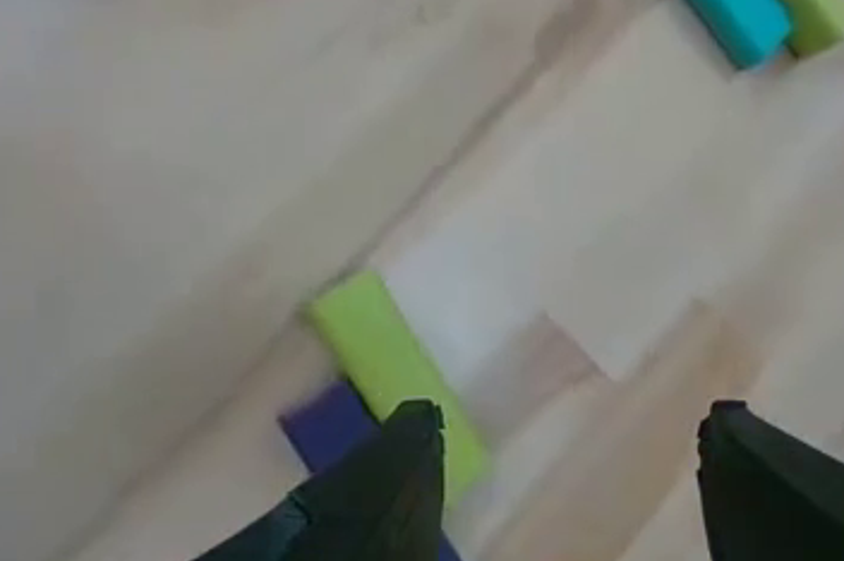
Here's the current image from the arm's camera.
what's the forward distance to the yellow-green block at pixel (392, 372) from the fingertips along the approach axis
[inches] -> 5.0 in
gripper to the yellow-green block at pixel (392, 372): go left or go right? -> left
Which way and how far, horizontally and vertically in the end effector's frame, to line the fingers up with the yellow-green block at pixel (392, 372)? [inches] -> left: 1.8 in, down: 2.0 in
